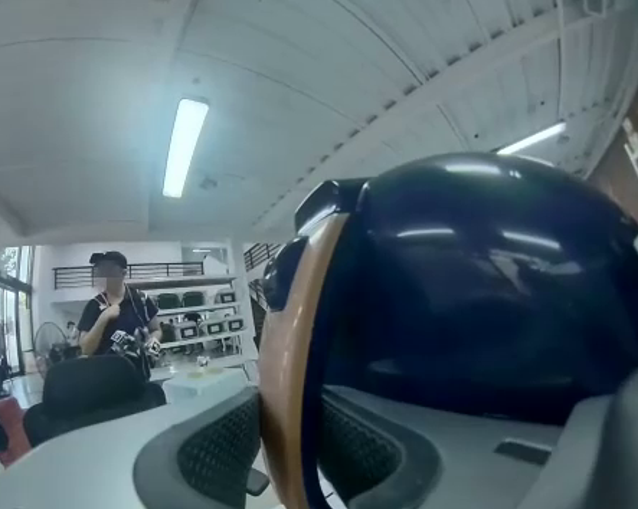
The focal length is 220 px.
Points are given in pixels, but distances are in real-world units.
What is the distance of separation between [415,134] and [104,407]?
3296 millimetres

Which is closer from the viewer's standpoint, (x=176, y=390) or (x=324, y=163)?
(x=176, y=390)

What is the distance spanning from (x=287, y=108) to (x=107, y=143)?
161.5cm

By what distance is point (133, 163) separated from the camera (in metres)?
1.623

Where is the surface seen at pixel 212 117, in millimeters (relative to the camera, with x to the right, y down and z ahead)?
(-848, -1197, 1573)

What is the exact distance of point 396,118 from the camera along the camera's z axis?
197.5cm

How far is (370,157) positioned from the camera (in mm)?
2702

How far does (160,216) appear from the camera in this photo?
8.734 feet

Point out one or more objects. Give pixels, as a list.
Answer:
- tan curved handle (284,386)

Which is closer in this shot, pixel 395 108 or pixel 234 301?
pixel 395 108

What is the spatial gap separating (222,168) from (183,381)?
7.543 feet

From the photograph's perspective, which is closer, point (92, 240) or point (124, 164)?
point (124, 164)

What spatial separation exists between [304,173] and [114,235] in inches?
111.97

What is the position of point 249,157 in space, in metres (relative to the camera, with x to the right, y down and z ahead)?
(-0.715, -1.071, 2.208)

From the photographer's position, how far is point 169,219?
9.258 feet

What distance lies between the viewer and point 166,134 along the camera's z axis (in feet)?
4.973

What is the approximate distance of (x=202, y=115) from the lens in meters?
1.185

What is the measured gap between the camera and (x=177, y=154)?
1415 mm
